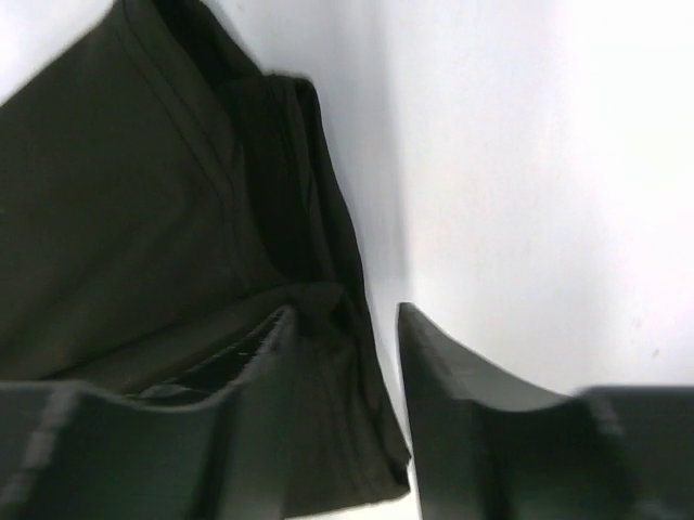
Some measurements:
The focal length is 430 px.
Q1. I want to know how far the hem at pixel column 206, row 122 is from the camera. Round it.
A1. approximately 0.14 meters

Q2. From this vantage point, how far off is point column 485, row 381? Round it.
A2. approximately 0.08 meters

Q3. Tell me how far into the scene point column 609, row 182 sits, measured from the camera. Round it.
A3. approximately 0.15 meters

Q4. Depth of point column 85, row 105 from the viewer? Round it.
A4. approximately 0.14 meters

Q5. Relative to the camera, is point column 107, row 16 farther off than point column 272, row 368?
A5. yes

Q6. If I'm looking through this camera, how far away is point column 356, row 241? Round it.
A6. approximately 0.16 meters

